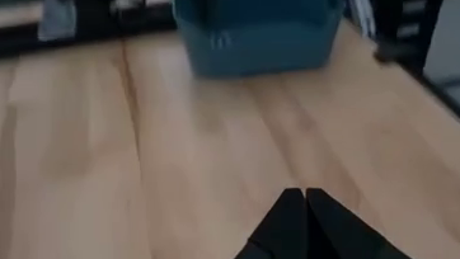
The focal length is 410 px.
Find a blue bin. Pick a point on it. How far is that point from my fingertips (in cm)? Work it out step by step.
Where the fingertips would meet: pixel (301, 209), depth ≈ 11.0 cm
Blue bin: pixel (281, 23), depth ≈ 60.2 cm
Ahead = object depth − fingertip depth = 60.2 − 11.0 = 49.2 cm
Right of the fingertips ≈ 1.6 cm
Down from the fingertips ≈ -18.5 cm
Distance = √(ahead² + right² + down²) = √(49.2² + 1.6² + (-18.5)²) = 52.6 cm
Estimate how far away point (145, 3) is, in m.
0.64
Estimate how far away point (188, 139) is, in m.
0.43
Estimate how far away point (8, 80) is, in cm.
51.9
